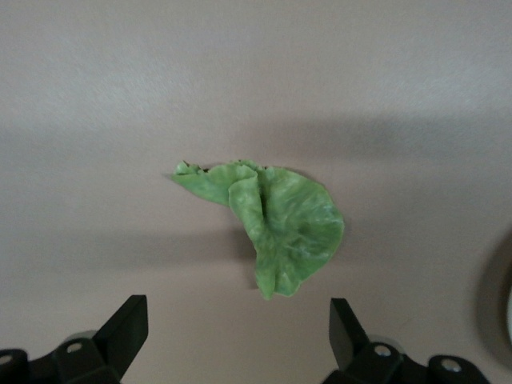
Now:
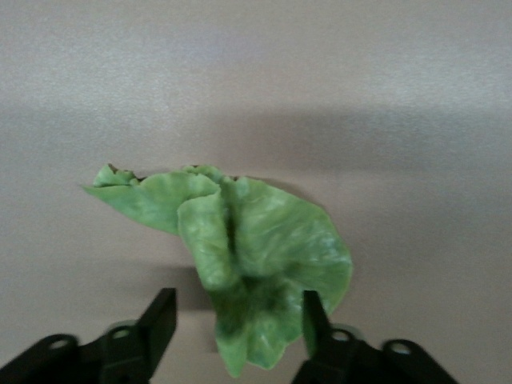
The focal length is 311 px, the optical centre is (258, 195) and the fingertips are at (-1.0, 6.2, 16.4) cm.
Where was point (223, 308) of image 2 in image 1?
[260, 251]
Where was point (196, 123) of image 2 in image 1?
[239, 132]
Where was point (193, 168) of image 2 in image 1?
[238, 161]
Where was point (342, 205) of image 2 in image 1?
[336, 183]
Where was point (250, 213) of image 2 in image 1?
[276, 188]
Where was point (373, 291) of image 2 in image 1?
[358, 243]
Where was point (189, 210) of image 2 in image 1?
[238, 187]
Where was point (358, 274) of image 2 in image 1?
[348, 230]
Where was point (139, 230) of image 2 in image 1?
[203, 203]
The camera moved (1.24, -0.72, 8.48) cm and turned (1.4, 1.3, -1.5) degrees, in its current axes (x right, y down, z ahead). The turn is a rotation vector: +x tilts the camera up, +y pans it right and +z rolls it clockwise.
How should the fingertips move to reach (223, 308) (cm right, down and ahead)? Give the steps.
In image 1: (260, 251)
Lens distortion: small
Without the rotation = (260, 251) rotated by (-1.4, -1.3, 1.5) degrees = (251, 259)
Shift in y = 259 - 308 = -49 px
Pixels from centre = 259 - 195 = 64 px
Depth = (focal length * move down - pixels from centre * move ahead) / shift = (311 * (-0.72) - 64 * 8.48) / (-49) = (-223.92 - 542.72) / (-49) = -766.64 / (-49) = 15.6 cm
Right of the camera = (x - centre x) * depth / focal length = (223 - 258) * 15.6 / 311 = -1.8 cm
Down from the camera = (y - centre y) * depth / focal length = (308 - 195) * 15.6 / 311 = 5.7 cm
Offset = (right, down, depth) - fingertips = (-1.8, 5.7, 15.6) - (-1.0, 6.2, 16.4) = (-0.8, -0.5, -0.8) cm
Would the fingertips close on that exact spot? yes
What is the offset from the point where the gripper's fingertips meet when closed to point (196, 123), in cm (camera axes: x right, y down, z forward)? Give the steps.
In image 1: (239, 132)
Lens distortion: small
Without the rotation = (239, 132) rotated by (-1.4, -1.3, 1.5) degrees = (234, 139)
Shift in x = 234 - 196 = 38 px
Pixels from centre = 234 - 258 = -24 px
Depth = (focal length * move right - pixels from centre * move ahead) / shift = (311 * 1.24 - (-24) * 8.48) / 38 = (385.64 - (-203.52)) / 38 = 589.16 / 38 = 15.5 cm
Right of the camera = (x - centre x) * depth / focal length = (196 - 258) * 15.5 / 311 = -3.1 cm
Down from the camera = (y - centre y) * depth / focal length = (123 - 195) * 15.5 / 311 = -3.6 cm
Offset = (right, down, depth) - fingertips = (-3.1, -3.6, 15.5) - (-1.0, 6.2, 16.4) = (-2.1, -9.8, -0.9) cm
Would the fingertips close on that exact spot? no
